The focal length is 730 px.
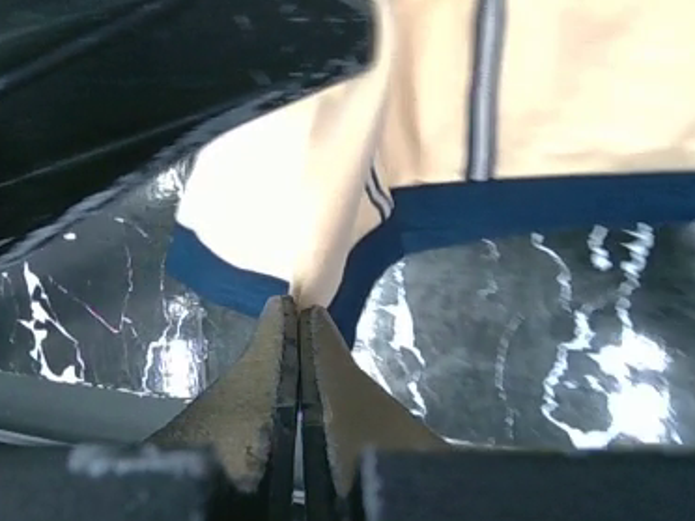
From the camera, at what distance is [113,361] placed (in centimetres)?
29.4

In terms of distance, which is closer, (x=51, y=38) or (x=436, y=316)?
(x=51, y=38)

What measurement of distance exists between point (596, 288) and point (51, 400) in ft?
0.762

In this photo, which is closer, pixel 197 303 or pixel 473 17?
pixel 473 17

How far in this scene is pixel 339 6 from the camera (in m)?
0.113

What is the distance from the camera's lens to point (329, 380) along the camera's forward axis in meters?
0.104

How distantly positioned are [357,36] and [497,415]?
0.513 feet

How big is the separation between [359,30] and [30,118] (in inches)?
2.09

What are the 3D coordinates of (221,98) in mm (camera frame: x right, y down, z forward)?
(-20, -25, 112)

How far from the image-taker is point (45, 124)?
0.097 meters

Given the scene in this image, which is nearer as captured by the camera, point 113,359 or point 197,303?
point 197,303

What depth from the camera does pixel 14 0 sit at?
8.6 cm

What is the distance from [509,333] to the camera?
0.761 feet

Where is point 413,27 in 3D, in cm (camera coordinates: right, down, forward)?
(1.9, -6.9, 21.4)

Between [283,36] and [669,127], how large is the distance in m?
0.129

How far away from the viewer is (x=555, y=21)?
0.201m

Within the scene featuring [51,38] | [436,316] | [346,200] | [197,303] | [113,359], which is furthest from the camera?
[113,359]

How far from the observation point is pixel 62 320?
299 mm

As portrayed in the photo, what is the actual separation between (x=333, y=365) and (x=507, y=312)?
0.430ft

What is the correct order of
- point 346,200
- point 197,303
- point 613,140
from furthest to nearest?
1. point 197,303
2. point 613,140
3. point 346,200

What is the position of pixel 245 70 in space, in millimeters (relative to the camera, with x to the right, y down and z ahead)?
(-16, -29, 111)

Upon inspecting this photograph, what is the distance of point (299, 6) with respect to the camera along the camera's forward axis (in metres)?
0.109

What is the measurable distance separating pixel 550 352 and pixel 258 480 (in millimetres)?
176
